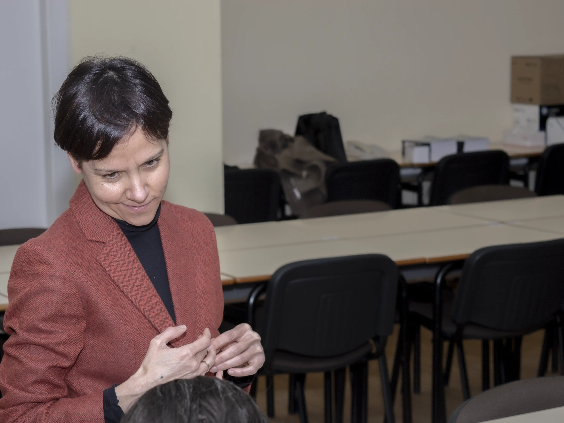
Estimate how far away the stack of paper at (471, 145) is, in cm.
636.7
